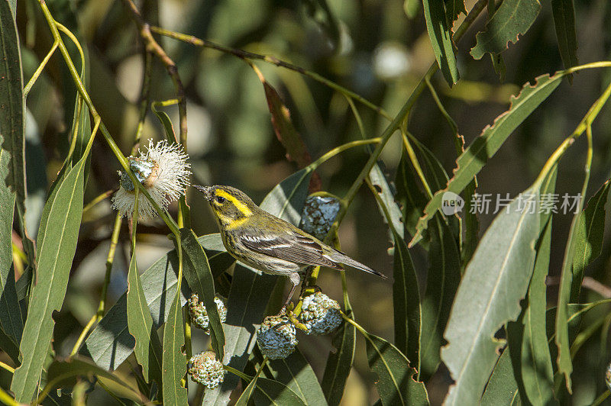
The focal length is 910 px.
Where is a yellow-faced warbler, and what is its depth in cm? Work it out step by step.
Pixel: (270, 239)
Endpoints: (194, 185), (385, 277)
Apparent size = sqrt((385 - 194)**2 + (277 - 185)**2) = 212 px
True size ~ 13.3 cm
Distance = focal length * true size / apparent size = 910 * 13.3 / 212 = 57.1 cm
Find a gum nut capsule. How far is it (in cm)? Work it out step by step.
Pixel: (320, 314)
Endpoints: (306, 296), (332, 330)
Apparent size = sqrt((332 - 306)**2 + (330 - 296)**2) = 43 px
True size ~ 2.3 cm
Distance = focal length * true size / apparent size = 910 * 2.3 / 43 = 48.7 cm
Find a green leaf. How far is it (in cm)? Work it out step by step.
Pixel: (50, 278)
Endpoints: (22, 401), (79, 161)
Apparent size = sqrt((79 - 22)**2 + (401 - 161)**2) = 247 px
True size ~ 12.2 cm
Distance = focal length * true size / apparent size = 910 * 12.2 / 247 = 44.9 cm
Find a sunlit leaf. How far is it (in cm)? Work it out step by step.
Pixel: (580, 258)
Endpoints: (569, 392), (587, 177)
Apparent size = sqrt((587 - 569)**2 + (392 - 177)**2) = 216 px
True size ~ 12.2 cm
Distance = focal length * true size / apparent size = 910 * 12.2 / 216 = 51.4 cm
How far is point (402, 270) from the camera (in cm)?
55.0
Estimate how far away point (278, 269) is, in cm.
54.1
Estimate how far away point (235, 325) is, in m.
0.508
